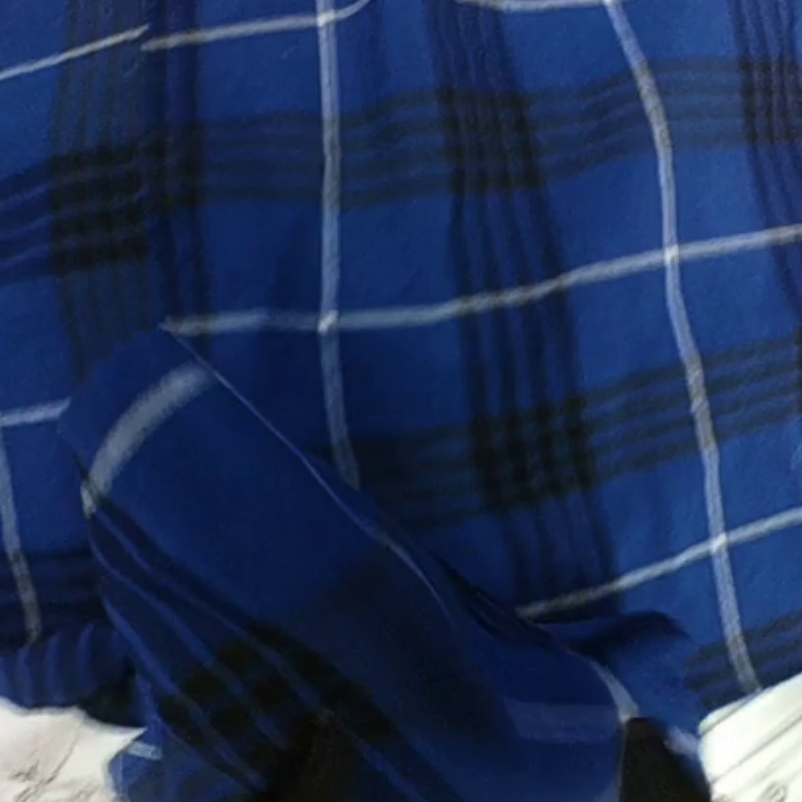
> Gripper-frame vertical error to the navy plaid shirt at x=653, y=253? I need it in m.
up 0.046 m
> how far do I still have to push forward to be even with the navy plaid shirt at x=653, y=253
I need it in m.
0.154 m
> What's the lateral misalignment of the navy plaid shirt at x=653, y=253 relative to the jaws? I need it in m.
right 0.058 m
